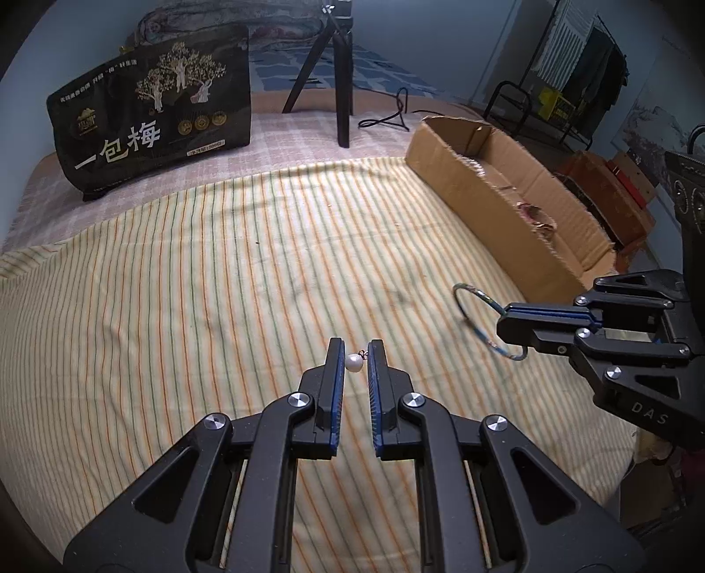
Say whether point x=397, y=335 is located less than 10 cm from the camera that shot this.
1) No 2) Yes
1
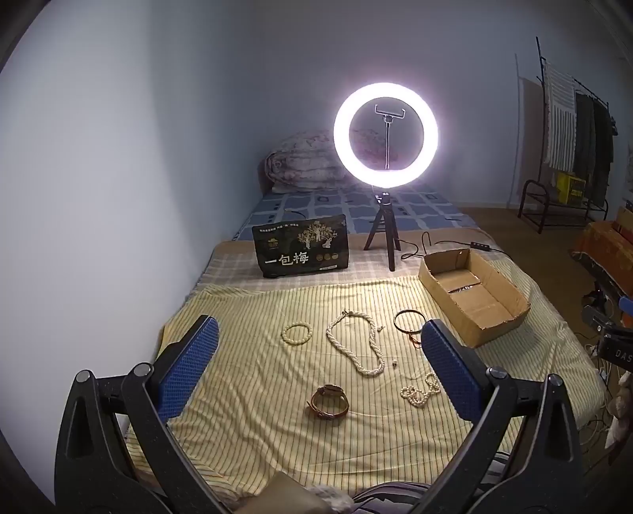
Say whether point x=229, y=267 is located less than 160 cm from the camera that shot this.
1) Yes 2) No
1
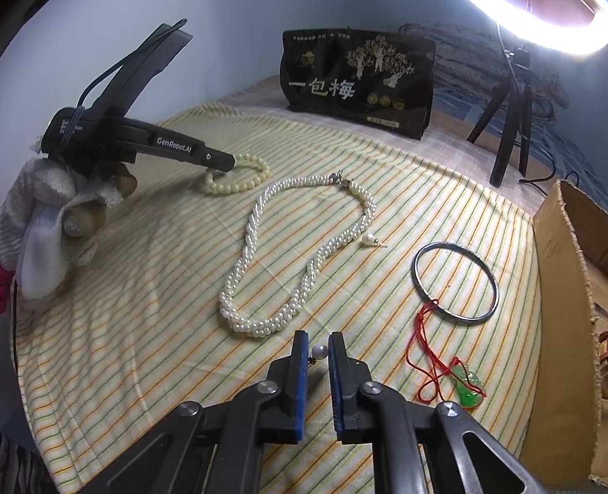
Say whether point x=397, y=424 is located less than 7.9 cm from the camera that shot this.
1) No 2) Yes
2
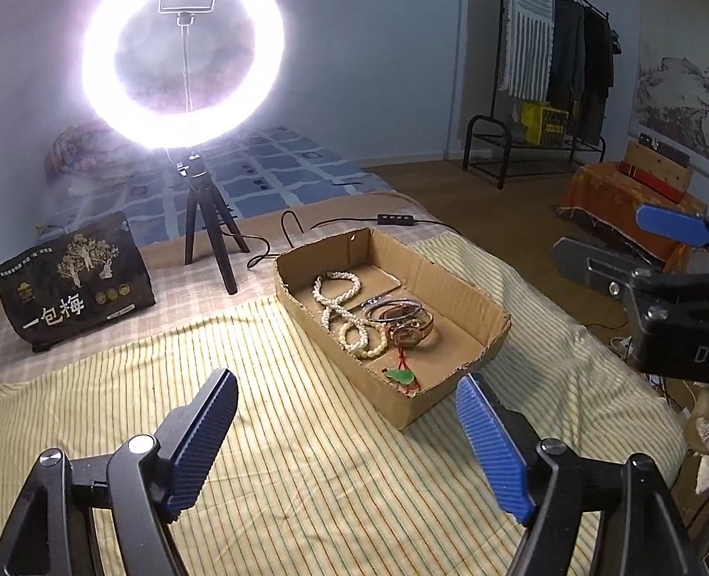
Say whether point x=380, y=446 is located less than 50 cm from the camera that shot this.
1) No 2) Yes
2
